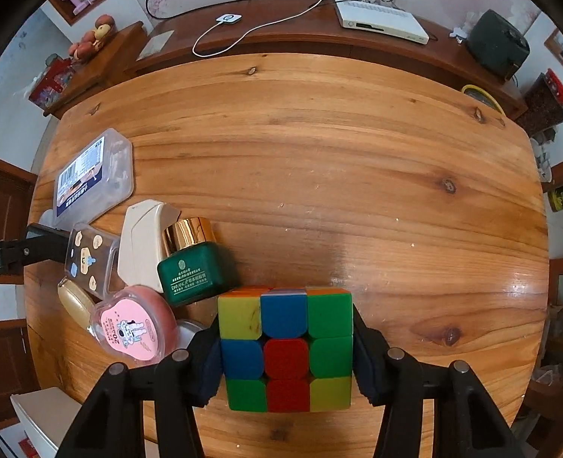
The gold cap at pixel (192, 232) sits 4.6 in from the camera.
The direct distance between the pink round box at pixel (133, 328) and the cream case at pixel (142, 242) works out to 2.0 in.
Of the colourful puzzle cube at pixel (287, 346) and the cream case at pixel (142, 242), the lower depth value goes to the colourful puzzle cube.
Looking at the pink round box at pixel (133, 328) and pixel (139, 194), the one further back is pixel (139, 194).
